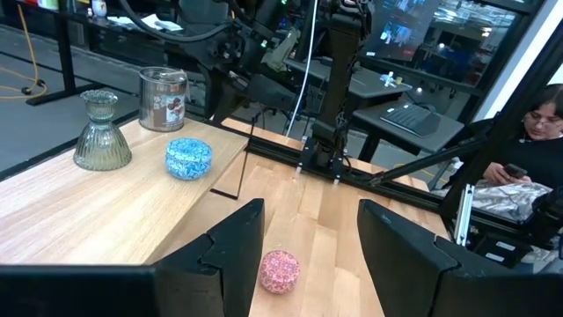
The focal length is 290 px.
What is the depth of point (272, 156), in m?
0.806
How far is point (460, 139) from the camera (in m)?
1.250
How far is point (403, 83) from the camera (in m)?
1.610
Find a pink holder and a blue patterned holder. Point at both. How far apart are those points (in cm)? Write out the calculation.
Pink holder: at (278, 273), depth ≈ 43.2 cm
Blue patterned holder: at (188, 151), depth ≈ 39.0 cm
Difference in the image plane ≈ 22.1 cm
Depth difference = 43.2 - 39.0 = 4.2 cm
Total distance = √(difference in the image plane² + depth difference²) = √(22.1² + 4.2²) = 22.5 cm
